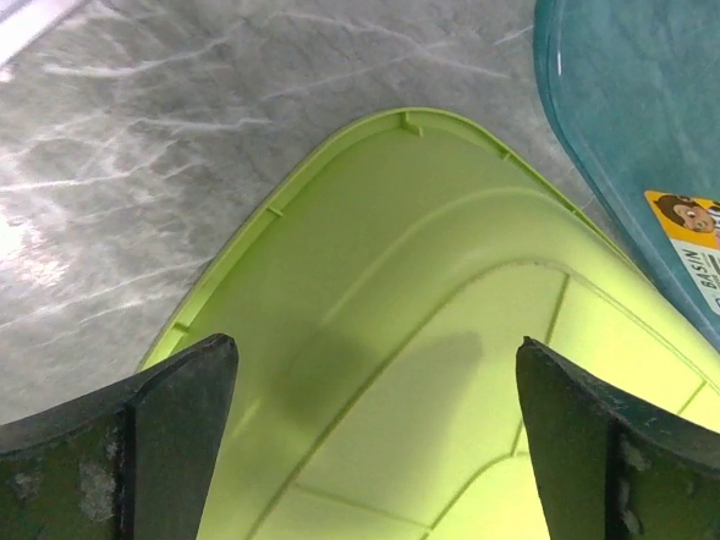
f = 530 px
(1) How far do the fingertips need to slide left or right to match up with the printed sticker, in cm? Positive means right.
Solution: +15.2
(2) how far do I still have to push forward to be even with the printed sticker
I need it in cm.
Solution: 9.9
